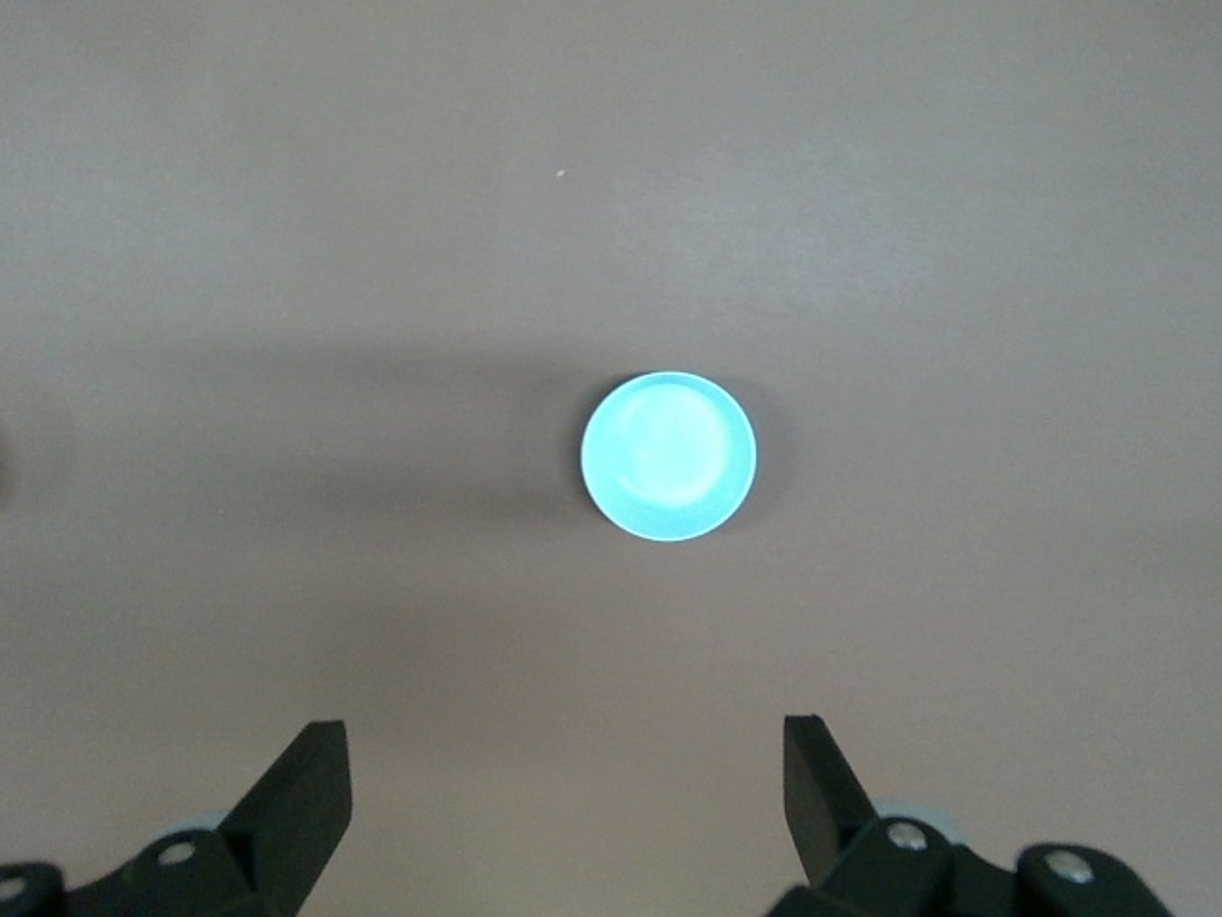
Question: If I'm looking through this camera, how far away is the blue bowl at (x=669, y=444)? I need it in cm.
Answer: 54.8 centimetres

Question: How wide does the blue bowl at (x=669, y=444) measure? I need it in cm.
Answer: 12.3 centimetres

